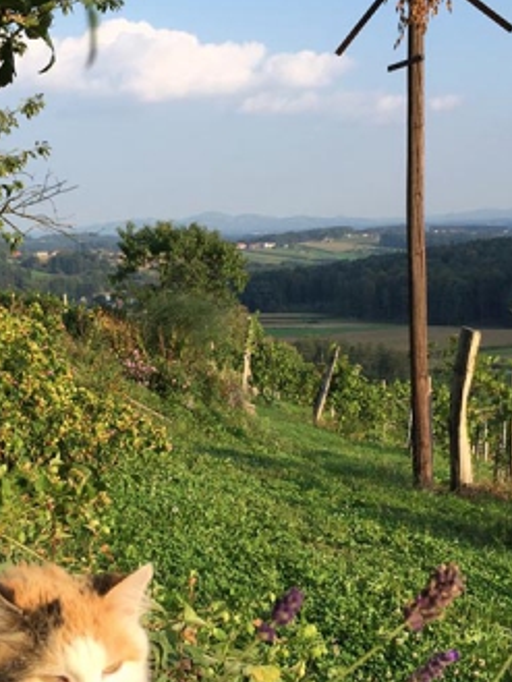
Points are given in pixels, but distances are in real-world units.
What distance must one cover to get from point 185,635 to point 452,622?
2503mm

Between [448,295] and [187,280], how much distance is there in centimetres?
3823

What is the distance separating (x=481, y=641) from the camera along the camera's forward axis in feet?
15.0

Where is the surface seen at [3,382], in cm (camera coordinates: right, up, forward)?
(-152, -25, 540)

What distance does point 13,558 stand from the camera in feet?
10.6

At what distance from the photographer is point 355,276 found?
66.6 metres

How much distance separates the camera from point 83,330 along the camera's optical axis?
491 inches

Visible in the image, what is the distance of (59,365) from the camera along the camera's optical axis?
21.1 feet

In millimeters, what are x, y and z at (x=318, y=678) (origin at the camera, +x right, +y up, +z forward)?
(247, -1339, 3572)

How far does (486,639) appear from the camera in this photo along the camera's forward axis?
15.1 ft

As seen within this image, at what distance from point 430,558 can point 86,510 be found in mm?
3350

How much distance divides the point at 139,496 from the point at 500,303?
50.7 meters

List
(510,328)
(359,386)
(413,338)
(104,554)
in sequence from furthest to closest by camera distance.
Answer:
(510,328)
(359,386)
(413,338)
(104,554)

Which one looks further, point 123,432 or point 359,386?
point 359,386

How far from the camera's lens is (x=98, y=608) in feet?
6.25

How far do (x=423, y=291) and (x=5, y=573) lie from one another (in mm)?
8641

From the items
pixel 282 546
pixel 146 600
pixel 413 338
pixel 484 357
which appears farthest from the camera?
pixel 484 357

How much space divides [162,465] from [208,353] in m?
6.64

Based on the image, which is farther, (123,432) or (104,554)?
(123,432)

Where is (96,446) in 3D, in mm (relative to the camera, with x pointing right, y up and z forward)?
(-1041, -689, 5858)

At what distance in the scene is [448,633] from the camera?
462 centimetres

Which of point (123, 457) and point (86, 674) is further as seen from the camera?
point (123, 457)

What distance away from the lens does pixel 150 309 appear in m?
14.7
